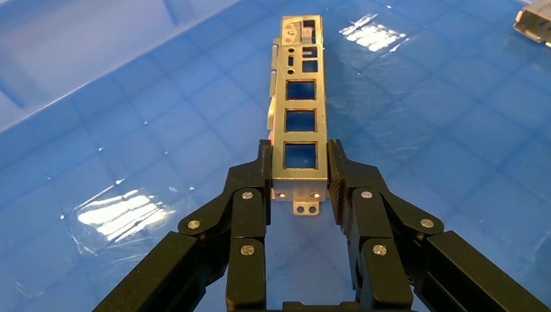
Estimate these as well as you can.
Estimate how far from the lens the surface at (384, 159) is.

Around 18.2 centimeters.

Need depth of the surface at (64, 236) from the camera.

Around 18.8 centimeters.

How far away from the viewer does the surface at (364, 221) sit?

Around 10.7 centimeters.

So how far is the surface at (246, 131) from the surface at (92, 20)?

Around 13.4 centimeters.

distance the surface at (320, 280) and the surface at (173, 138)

Around 12.3 centimeters.

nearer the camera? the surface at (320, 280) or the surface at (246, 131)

The surface at (320, 280).

